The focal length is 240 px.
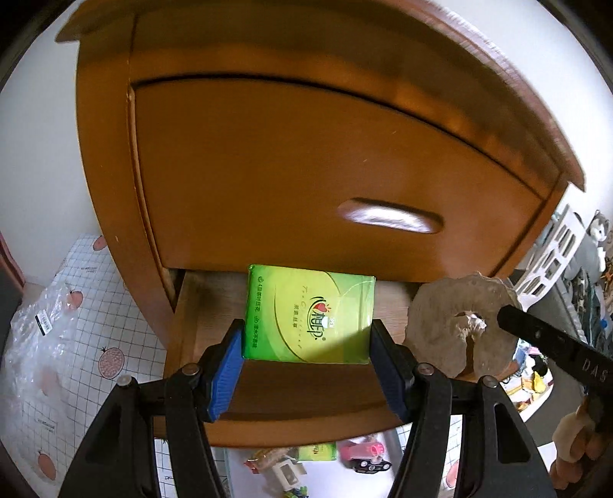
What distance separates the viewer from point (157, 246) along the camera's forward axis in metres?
0.162

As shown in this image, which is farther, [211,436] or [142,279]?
[142,279]

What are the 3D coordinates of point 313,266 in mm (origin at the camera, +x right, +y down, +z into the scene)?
(7, 3, 203)

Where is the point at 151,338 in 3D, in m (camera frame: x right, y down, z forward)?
(-0.311, 0.152, 0.383)

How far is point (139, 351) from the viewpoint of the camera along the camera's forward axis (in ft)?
1.167

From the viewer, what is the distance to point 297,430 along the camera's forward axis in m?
0.120

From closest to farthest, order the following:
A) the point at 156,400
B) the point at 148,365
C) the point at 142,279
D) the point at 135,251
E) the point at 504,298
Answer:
the point at 156,400, the point at 504,298, the point at 135,251, the point at 142,279, the point at 148,365

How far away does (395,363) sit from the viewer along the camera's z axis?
0.265ft

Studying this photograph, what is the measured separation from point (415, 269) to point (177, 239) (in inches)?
8.67

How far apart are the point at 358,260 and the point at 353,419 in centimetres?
13.0

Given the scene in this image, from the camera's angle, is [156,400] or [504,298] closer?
[156,400]

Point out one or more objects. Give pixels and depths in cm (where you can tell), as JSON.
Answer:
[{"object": "clear plastic bag", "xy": [35, 345]}, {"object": "green tissue pack", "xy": [310, 313], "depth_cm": 11.0}]

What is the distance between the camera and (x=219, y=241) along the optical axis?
170 mm

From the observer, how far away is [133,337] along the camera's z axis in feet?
1.217

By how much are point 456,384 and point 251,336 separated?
92 mm

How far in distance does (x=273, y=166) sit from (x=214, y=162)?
0.118 feet

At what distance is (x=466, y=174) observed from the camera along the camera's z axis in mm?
143

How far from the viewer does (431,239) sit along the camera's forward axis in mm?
194
